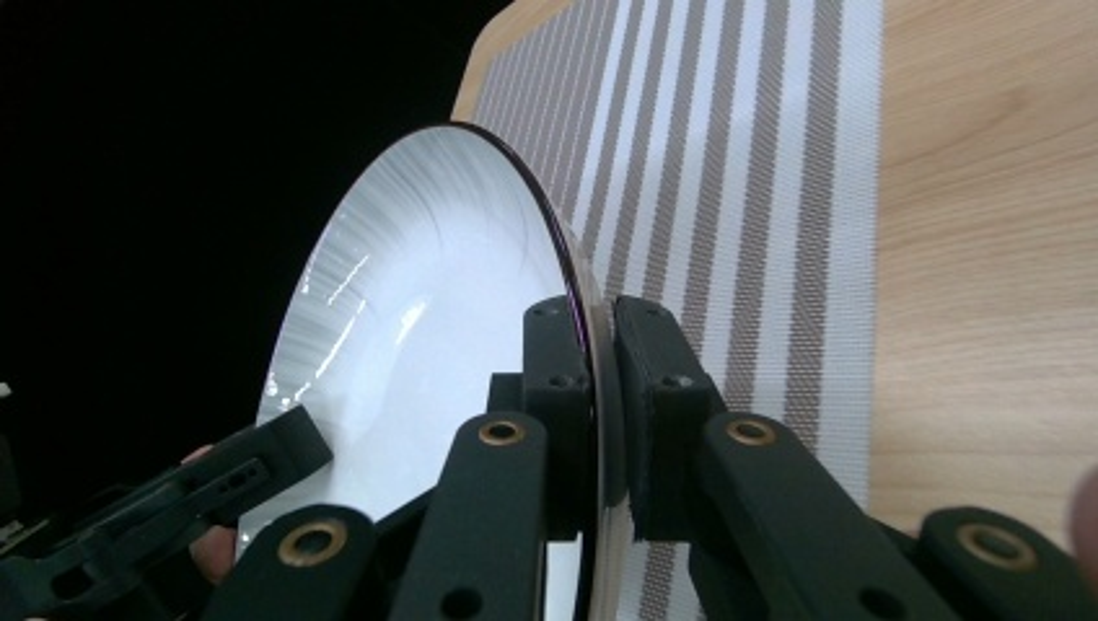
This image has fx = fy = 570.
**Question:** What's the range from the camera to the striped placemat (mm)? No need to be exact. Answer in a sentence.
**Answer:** I'd estimate 242mm.

